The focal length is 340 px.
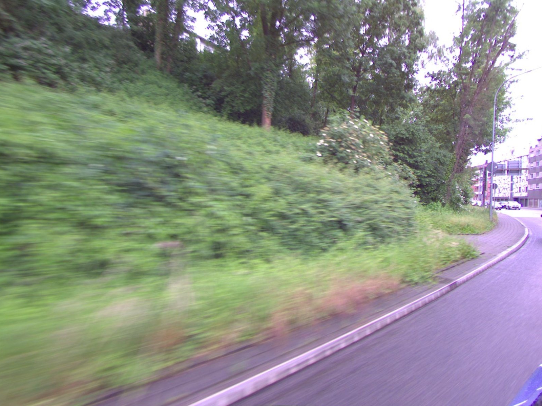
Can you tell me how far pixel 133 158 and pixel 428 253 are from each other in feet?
18.2

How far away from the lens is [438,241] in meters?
7.15

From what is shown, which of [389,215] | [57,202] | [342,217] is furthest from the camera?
[389,215]

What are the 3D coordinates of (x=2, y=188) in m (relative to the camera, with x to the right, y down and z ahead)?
(-3.05, -0.16, 3.92)

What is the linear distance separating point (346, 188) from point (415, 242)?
1.81m

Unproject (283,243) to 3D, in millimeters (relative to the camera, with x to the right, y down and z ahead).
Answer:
(220, 668, 5706)

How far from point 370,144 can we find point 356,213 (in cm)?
828

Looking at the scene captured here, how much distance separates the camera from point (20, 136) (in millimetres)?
4027

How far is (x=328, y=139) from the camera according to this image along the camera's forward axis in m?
14.0

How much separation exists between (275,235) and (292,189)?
166 cm

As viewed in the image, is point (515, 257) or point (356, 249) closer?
point (356, 249)

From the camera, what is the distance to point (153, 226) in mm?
4238

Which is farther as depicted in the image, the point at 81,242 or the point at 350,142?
the point at 350,142

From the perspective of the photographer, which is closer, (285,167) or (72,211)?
(72,211)

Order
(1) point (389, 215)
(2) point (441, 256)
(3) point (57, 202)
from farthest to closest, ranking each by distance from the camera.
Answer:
(1) point (389, 215)
(2) point (441, 256)
(3) point (57, 202)

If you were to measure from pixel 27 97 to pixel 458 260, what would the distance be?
9.01m

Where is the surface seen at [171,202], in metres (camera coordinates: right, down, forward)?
(-1.39, -0.01, 4.77)

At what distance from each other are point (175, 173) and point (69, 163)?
1444 millimetres

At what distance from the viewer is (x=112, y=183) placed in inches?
172

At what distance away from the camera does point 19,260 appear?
3442mm

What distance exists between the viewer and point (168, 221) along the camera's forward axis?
14.7 ft

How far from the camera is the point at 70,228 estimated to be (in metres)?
3.70

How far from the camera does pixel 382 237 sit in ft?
23.6
